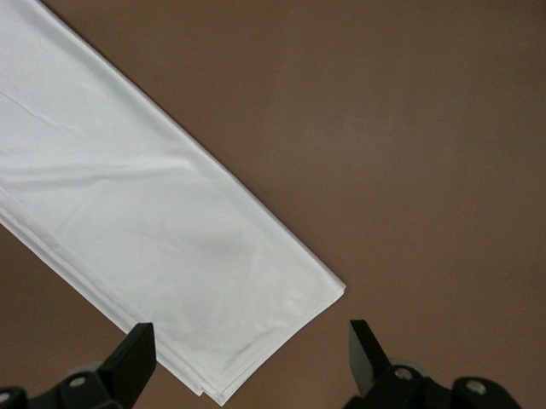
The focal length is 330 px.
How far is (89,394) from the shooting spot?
3.70 inches

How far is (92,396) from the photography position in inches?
3.66

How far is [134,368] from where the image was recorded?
0.126m

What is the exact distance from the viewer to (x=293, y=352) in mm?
552

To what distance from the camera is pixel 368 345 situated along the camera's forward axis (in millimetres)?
125

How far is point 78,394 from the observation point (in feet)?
0.310

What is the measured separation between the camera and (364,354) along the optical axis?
4.81 inches
